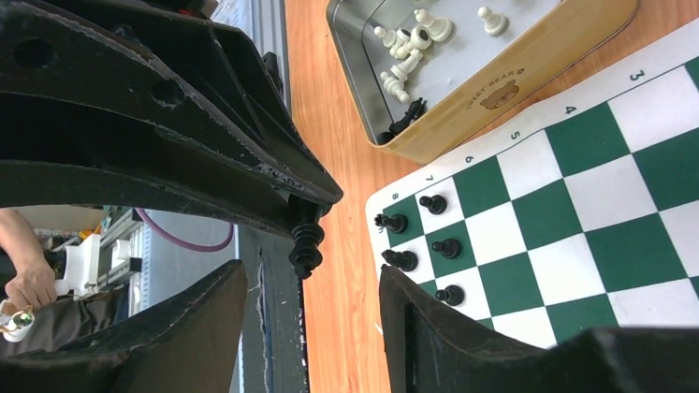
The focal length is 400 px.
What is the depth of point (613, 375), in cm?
3.2
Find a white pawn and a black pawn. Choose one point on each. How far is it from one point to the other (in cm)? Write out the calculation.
White pawn: pixel (437, 23), depth ≈ 33.6 cm
Black pawn: pixel (448, 247), depth ≈ 30.2 cm
Difference across the image ≈ 18.6 cm
Depth difference = 33.6 - 30.2 = 3.4 cm
Distance = √(difference across the image² + depth difference²) = √(18.6² + 3.4²) = 18.9 cm
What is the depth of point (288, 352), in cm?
44.4
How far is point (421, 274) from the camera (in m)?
0.327
